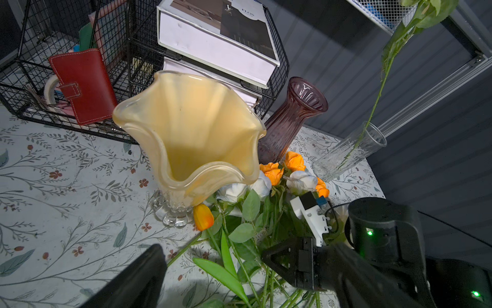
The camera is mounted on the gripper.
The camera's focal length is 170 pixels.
Align with the dark purple vase seen at (x=305, y=104): left or right? Reply in plain English.
Answer:
From what I can see, right.
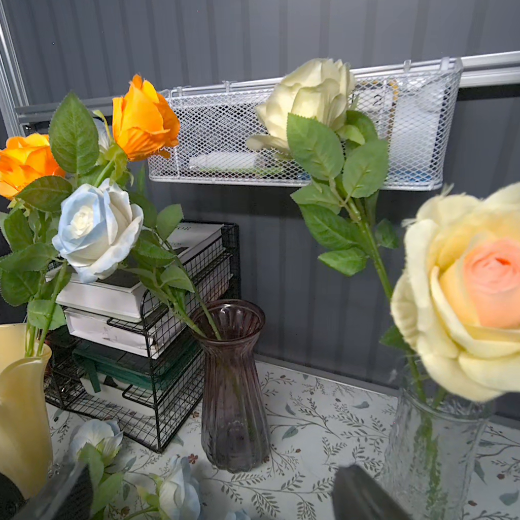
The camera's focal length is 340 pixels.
Align with the blue-white rose seen at (x=99, y=224): left or right? Reply in plain English.
Answer:
From what I can see, left.
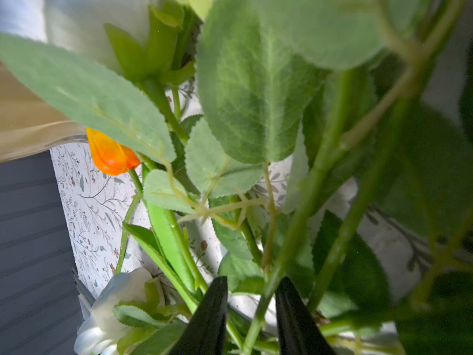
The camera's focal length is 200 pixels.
Align with the orange bud: left or right? Reply in plain English.
Answer:
From what I can see, left.
